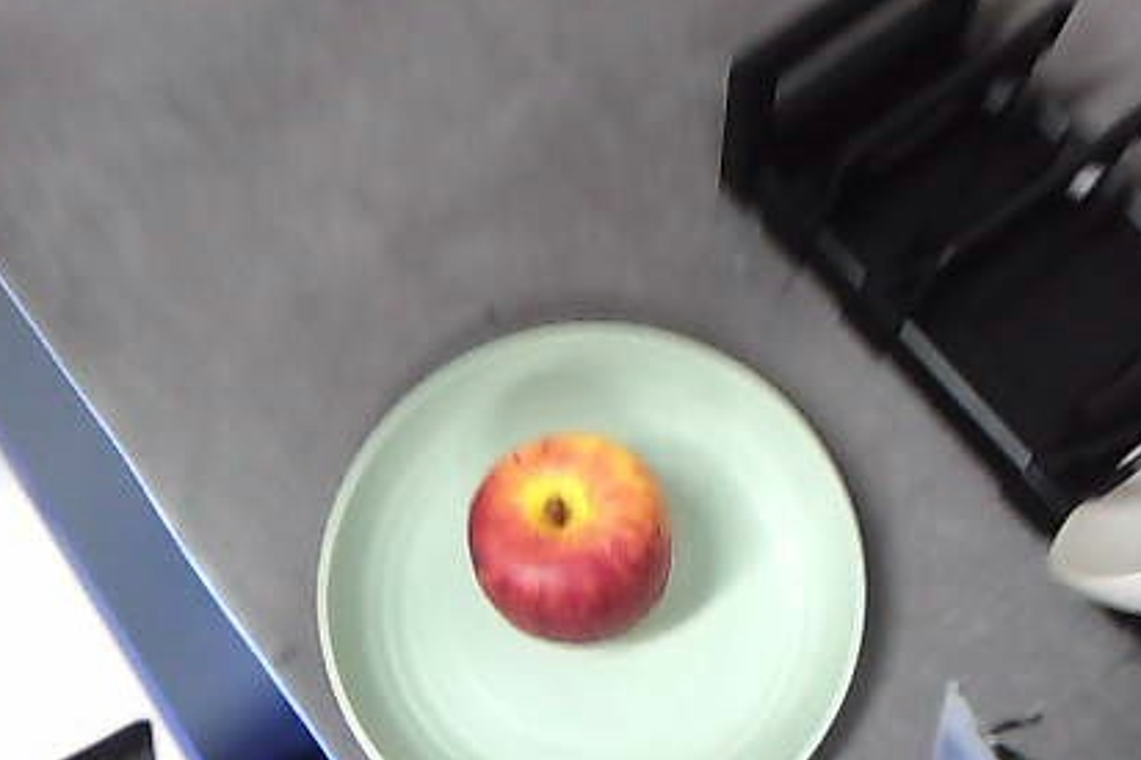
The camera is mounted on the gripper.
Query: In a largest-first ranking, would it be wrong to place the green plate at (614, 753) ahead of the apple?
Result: No
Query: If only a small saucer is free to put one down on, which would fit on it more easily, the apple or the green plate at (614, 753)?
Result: The apple
